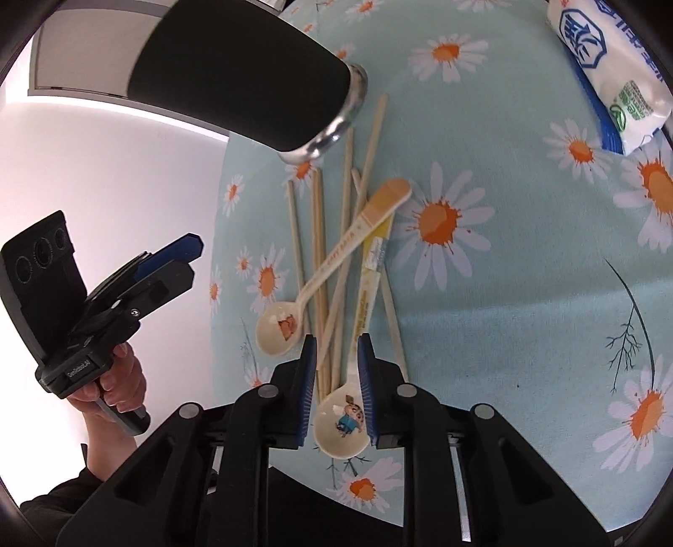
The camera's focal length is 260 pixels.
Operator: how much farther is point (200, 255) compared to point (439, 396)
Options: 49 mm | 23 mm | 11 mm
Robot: 49 mm
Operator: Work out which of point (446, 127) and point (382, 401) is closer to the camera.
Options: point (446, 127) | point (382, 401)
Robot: point (382, 401)
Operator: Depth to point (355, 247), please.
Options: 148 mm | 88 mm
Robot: 148 mm
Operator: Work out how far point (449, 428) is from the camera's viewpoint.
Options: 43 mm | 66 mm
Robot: 66 mm
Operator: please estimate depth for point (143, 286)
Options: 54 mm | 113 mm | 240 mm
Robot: 113 mm
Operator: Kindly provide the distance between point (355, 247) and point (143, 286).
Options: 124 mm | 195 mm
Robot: 124 mm
